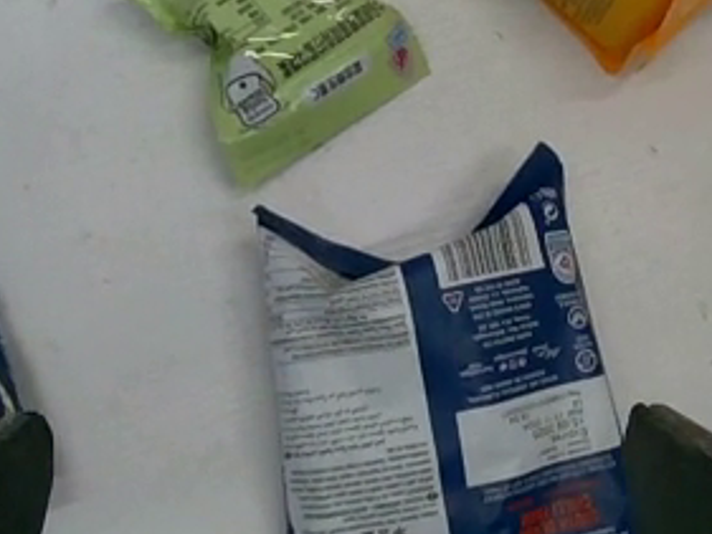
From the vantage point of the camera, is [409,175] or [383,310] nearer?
[383,310]

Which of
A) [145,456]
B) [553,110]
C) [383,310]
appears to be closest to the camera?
[383,310]

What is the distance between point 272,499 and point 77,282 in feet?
0.338

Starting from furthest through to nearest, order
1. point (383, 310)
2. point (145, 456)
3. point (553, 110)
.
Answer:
1. point (553, 110)
2. point (145, 456)
3. point (383, 310)

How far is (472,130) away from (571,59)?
0.052 meters

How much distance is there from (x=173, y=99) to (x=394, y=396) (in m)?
0.141

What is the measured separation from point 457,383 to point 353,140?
0.354 feet

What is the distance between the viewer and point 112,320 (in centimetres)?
35.2

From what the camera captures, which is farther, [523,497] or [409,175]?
[409,175]

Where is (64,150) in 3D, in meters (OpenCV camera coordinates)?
(-0.105, -0.042, 0.362)

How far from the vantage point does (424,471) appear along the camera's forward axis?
0.316m

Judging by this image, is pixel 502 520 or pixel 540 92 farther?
pixel 540 92

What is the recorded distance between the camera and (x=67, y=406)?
0.344 meters

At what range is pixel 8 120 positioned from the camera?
36.2 cm

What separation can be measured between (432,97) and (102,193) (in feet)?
0.422

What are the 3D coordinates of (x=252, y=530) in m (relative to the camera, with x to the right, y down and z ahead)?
(-0.036, 0.091, 0.343)

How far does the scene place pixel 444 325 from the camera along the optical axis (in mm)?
316

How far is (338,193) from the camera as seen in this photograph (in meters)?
0.370

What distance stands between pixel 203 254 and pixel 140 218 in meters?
0.026

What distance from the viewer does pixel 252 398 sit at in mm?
352

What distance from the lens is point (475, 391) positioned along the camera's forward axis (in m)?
0.318

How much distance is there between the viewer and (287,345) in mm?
318

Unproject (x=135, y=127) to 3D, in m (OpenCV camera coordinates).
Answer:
(-0.081, -0.051, 0.366)
